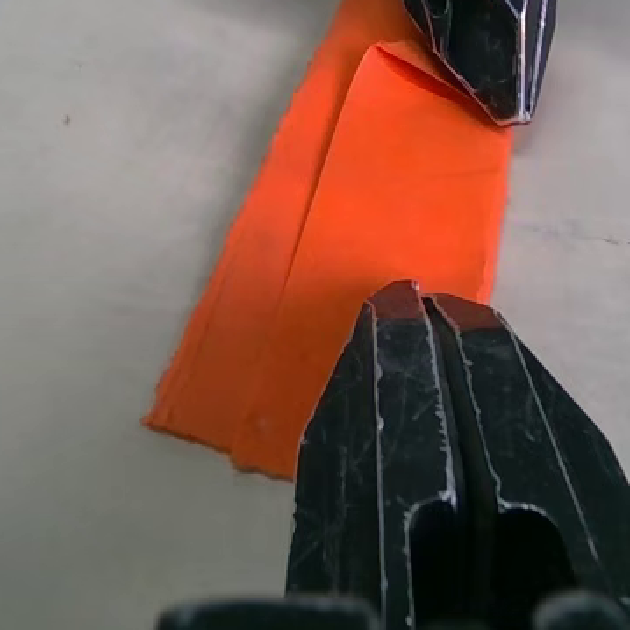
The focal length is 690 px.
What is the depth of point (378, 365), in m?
0.074
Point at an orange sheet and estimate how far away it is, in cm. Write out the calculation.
Location: (379, 188)
Edge pixels: (258, 176), (490, 285)
Apparent size = √((490 - 258)² + (285 - 176)²) = 256 px
Actual size ≈ 4.2 cm
Distance from the camera = focal length × actual size / apparent size = 690 × 4.2 / 256 = 11.3 cm
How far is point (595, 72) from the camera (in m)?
0.138
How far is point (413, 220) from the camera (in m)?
0.113
